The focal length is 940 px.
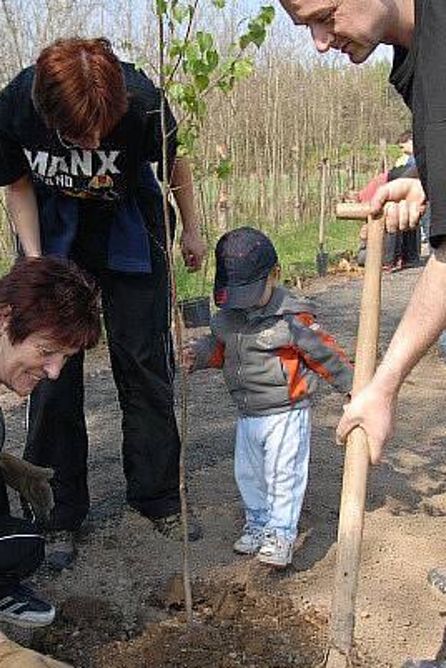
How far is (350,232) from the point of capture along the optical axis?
16.6 metres

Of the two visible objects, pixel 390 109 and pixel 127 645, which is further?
pixel 390 109

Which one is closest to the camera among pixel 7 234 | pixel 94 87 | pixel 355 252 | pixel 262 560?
pixel 94 87

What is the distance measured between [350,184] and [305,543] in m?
14.5

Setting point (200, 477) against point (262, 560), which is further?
point (200, 477)

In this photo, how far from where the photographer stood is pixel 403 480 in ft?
14.1

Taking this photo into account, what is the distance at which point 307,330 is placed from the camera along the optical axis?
3.21 metres

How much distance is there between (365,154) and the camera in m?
18.0

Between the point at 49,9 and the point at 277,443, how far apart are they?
663 centimetres

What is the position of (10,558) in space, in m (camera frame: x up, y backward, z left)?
(-0.67, -2.78, 0.63)

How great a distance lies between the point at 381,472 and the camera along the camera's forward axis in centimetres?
437

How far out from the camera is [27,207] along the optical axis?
330cm

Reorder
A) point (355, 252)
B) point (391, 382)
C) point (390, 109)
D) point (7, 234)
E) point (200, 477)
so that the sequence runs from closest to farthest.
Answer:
point (391, 382) → point (200, 477) → point (7, 234) → point (355, 252) → point (390, 109)

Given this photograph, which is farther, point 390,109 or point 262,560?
point 390,109

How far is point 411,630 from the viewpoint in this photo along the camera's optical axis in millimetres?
3022

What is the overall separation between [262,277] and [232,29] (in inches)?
357

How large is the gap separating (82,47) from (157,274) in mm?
913

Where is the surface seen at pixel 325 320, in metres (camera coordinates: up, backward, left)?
(0.11, -8.11, -0.88)

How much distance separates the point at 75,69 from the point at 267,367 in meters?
1.18

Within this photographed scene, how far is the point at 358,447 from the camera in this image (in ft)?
6.99

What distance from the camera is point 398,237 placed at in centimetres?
1005

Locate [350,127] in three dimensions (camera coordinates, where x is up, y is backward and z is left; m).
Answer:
(3.79, -17.33, -2.33)

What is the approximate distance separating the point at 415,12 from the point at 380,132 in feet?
55.5
